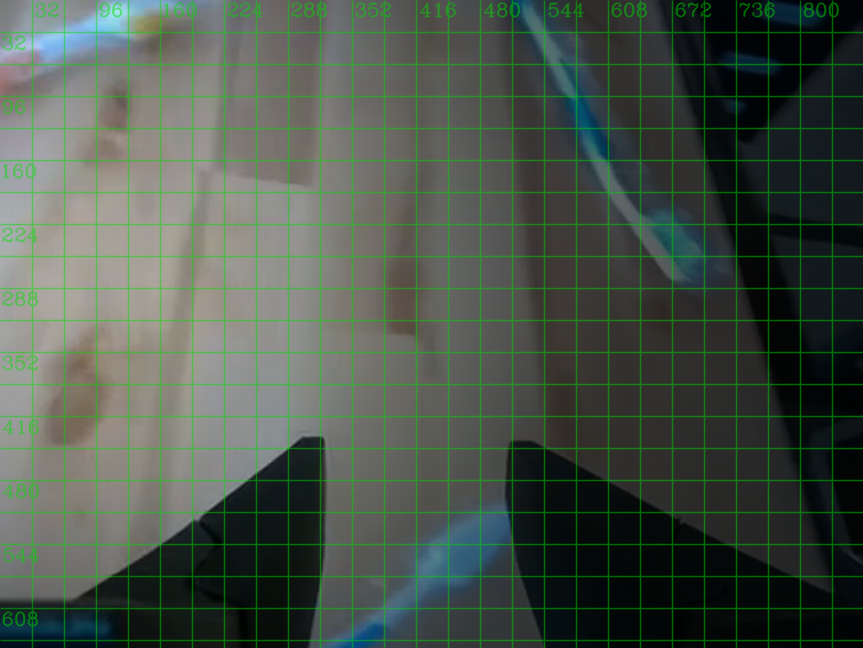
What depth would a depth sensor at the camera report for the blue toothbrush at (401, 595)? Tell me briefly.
Approximately 6.9 in.
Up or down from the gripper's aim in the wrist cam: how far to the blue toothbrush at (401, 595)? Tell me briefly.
I'd say 2.5 in down.
